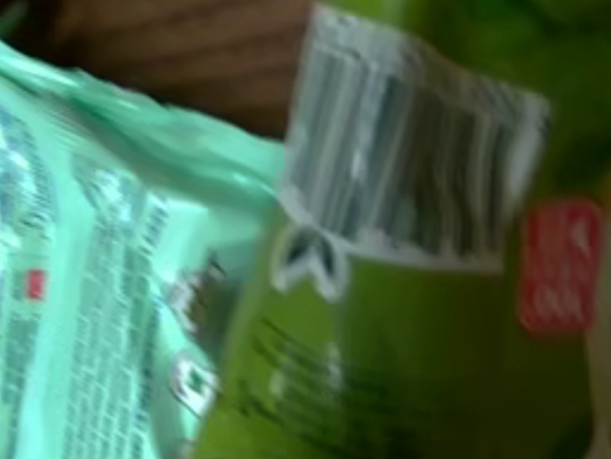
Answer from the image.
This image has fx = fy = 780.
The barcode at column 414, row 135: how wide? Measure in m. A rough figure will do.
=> 0.02 meters
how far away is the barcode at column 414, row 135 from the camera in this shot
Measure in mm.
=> 69 millimeters
